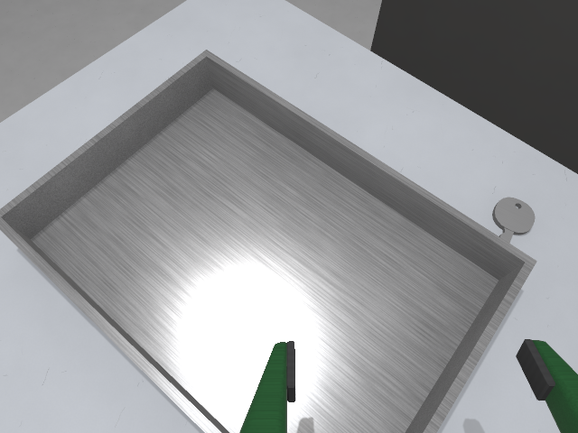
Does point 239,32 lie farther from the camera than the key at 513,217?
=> yes
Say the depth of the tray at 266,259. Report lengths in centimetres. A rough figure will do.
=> 25 centimetres
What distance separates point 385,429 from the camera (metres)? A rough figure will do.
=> 0.21 metres
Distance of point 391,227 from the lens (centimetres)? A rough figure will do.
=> 26 centimetres
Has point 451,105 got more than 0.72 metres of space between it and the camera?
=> no
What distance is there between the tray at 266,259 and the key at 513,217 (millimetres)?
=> 157 millimetres
